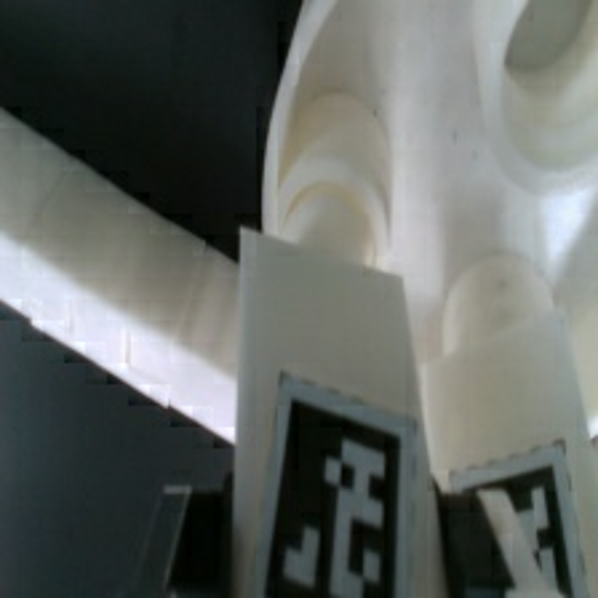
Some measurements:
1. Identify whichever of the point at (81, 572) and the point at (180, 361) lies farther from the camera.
The point at (81, 572).
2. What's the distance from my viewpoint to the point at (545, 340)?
About 10.6 centimeters.
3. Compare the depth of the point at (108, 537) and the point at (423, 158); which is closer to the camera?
The point at (423, 158).
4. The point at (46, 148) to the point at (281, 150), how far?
About 10.4 centimeters.
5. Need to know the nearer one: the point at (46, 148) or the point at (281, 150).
The point at (281, 150).
